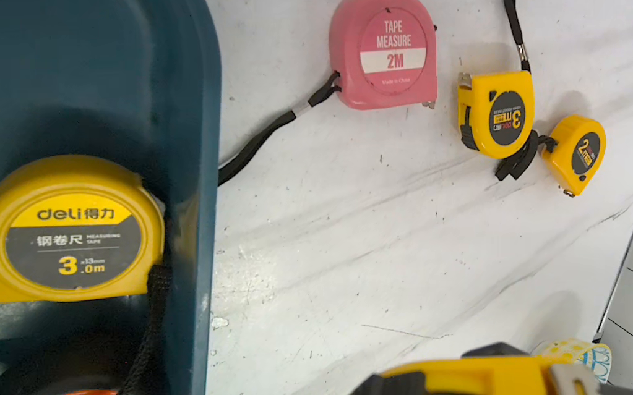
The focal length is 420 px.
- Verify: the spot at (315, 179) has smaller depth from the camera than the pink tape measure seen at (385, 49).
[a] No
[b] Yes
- [a] No
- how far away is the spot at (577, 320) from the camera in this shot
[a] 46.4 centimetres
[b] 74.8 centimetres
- [a] 46.4 centimetres
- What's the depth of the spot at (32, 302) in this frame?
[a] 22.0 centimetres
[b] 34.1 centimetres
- [a] 22.0 centimetres
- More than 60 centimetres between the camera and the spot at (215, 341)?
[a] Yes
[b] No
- [b] No
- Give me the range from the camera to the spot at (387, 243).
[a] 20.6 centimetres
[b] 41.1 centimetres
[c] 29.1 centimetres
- [c] 29.1 centimetres
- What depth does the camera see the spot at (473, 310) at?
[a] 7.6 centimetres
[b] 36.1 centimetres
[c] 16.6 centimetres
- [b] 36.1 centimetres
